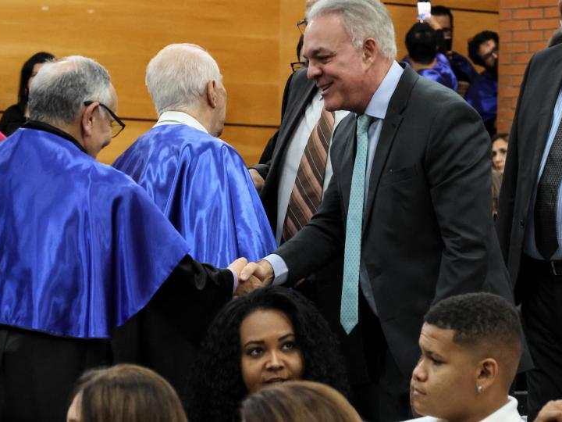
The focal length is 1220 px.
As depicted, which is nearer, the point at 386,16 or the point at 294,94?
the point at 386,16

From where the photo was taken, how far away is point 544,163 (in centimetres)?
409

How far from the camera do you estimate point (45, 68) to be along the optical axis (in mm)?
3997

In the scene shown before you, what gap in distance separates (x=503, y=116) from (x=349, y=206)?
555 centimetres

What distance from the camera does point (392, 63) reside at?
3.91 meters

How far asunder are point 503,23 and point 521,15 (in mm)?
173

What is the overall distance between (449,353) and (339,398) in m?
0.71

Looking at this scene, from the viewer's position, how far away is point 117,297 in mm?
3886

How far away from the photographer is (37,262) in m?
3.78

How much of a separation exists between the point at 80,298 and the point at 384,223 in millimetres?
961

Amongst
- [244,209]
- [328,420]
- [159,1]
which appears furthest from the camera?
[159,1]

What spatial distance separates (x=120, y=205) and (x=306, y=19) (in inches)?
47.4

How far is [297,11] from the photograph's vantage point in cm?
823

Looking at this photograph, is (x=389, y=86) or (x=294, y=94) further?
(x=294, y=94)

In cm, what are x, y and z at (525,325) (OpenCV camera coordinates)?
(85, 40, 422)

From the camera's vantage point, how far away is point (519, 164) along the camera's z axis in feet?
13.9

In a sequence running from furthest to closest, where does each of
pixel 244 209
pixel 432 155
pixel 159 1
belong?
1. pixel 159 1
2. pixel 244 209
3. pixel 432 155

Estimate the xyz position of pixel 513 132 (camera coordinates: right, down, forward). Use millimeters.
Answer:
(830, -280, 4347)

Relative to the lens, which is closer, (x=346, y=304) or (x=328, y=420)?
(x=328, y=420)

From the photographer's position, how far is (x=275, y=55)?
26.8ft

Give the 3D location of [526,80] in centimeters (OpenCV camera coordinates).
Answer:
(88, -47, 439)

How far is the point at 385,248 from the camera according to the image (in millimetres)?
3753

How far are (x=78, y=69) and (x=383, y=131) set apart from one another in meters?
1.01
